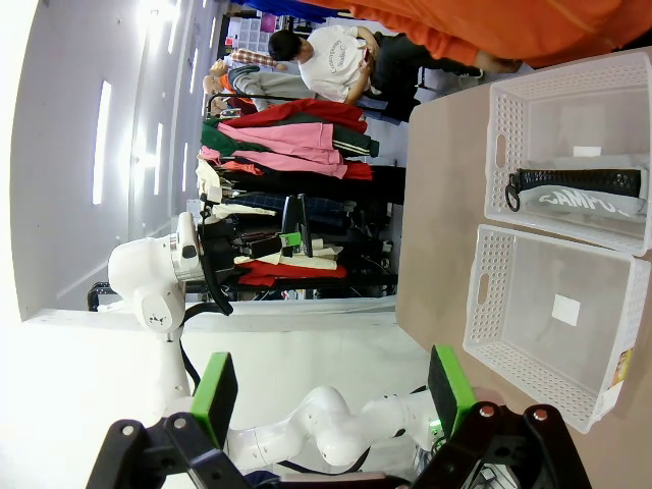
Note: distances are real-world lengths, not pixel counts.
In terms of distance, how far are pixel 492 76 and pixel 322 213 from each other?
1231 mm

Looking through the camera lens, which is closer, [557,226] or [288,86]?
[557,226]

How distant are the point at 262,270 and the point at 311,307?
482mm

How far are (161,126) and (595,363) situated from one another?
16.014 feet

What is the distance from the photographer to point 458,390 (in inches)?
4.26

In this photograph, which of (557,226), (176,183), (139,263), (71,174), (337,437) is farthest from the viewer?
(176,183)

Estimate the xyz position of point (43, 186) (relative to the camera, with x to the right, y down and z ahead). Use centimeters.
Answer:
(-190.2, -42.2, 193.6)

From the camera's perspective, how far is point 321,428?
2.693ft

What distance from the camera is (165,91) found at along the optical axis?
4.111m

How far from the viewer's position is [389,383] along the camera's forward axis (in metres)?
2.087

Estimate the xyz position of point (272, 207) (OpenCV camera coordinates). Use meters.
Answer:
(-0.279, -0.217, 1.860)

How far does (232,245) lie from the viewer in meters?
0.615

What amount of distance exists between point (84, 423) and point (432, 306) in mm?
2025

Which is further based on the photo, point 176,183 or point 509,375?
point 176,183

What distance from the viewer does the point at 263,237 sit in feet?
2.041

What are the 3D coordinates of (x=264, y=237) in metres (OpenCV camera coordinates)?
(-0.107, -0.021, 0.622)

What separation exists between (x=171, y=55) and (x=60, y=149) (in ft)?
8.877

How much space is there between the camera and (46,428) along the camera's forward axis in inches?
61.46

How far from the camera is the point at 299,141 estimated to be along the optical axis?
5.727 feet

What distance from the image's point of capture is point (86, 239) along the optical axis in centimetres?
264.4

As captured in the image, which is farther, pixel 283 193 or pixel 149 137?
pixel 149 137

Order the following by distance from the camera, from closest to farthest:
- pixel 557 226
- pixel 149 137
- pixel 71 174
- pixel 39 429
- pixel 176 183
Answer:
pixel 557 226 < pixel 39 429 < pixel 71 174 < pixel 149 137 < pixel 176 183

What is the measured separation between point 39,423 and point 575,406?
2.503 meters
